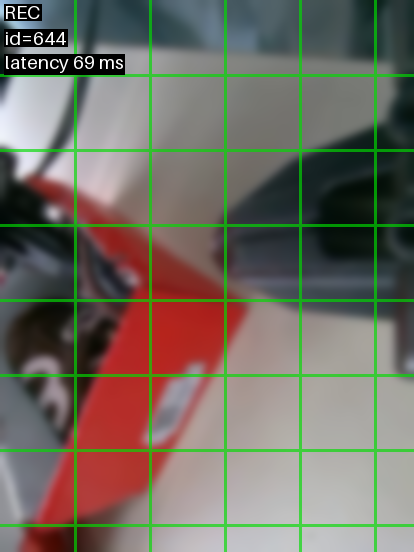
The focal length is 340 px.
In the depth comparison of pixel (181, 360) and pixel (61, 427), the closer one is pixel (181, 360).
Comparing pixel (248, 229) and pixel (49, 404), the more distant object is pixel (49, 404).
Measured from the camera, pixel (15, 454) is eight inches away.
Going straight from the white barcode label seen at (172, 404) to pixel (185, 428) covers one inch.
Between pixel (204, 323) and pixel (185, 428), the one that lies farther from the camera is pixel (185, 428).
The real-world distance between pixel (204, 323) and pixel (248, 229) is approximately five inches.
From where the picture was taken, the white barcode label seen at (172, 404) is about eight inches away.
